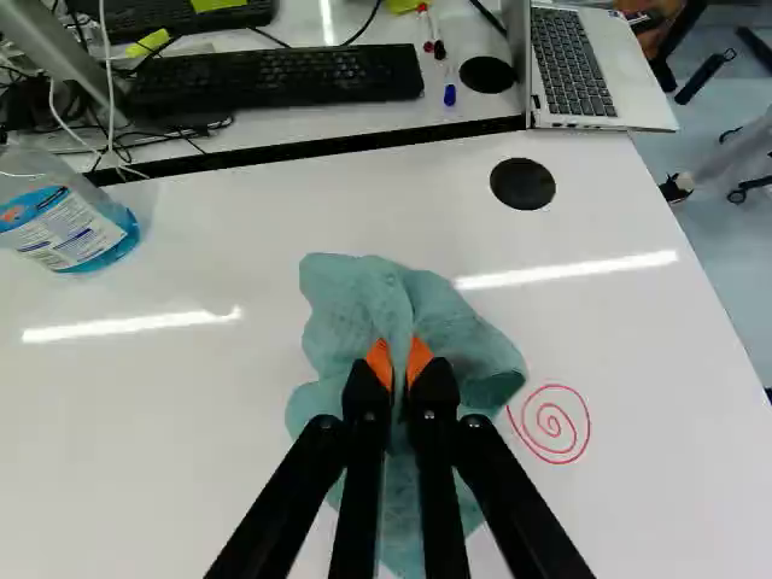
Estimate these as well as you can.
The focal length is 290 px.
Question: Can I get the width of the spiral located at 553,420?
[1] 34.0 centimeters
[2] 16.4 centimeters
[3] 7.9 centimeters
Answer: [3] 7.9 centimeters

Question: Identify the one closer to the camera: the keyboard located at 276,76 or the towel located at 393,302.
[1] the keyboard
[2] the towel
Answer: [2] the towel

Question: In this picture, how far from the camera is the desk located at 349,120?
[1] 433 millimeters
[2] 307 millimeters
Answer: [1] 433 millimeters

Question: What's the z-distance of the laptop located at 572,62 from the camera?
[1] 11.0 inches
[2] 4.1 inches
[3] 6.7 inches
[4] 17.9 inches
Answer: [4] 17.9 inches

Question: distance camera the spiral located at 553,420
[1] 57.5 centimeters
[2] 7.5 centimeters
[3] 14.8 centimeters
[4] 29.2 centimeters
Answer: [4] 29.2 centimeters

